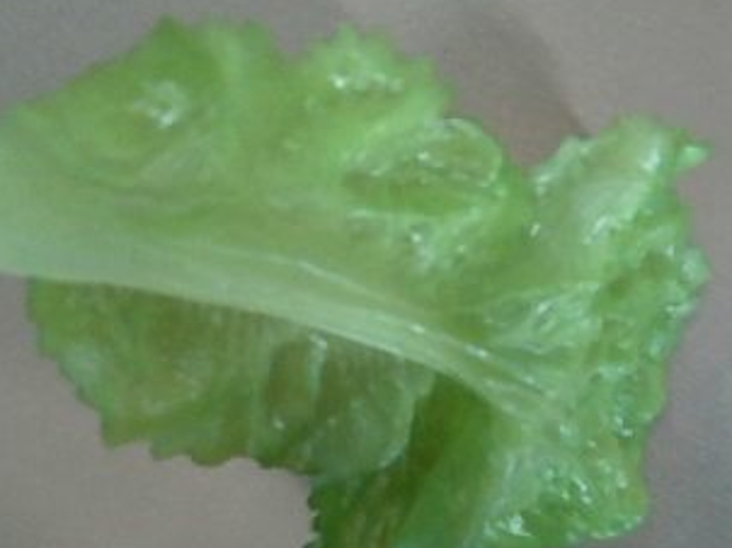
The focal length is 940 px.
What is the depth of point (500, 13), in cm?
19.1
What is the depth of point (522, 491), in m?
0.151
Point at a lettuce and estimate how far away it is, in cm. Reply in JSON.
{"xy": [296, 270], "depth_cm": 13.2}
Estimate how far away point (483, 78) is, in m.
0.193
